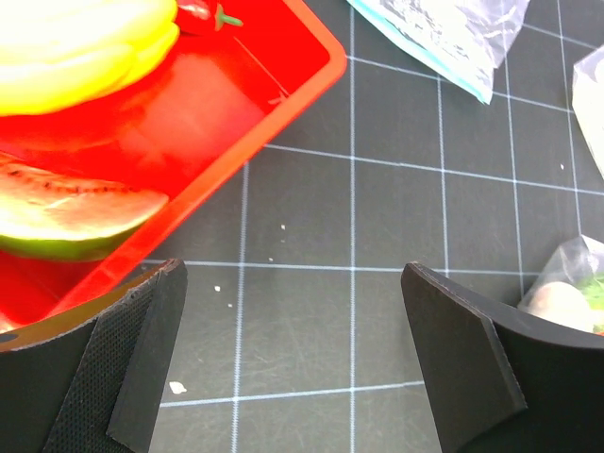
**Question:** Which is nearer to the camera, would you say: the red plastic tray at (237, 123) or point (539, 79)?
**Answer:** The red plastic tray at (237, 123)

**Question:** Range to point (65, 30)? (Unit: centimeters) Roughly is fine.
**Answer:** Approx. 22 cm

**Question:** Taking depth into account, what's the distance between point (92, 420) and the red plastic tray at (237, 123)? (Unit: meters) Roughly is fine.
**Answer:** Approx. 0.28 m

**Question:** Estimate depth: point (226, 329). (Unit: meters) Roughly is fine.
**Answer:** Approx. 0.30 m

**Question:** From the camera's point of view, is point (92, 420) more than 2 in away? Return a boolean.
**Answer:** True

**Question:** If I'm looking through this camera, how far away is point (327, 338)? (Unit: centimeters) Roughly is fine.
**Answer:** Approx. 33 cm

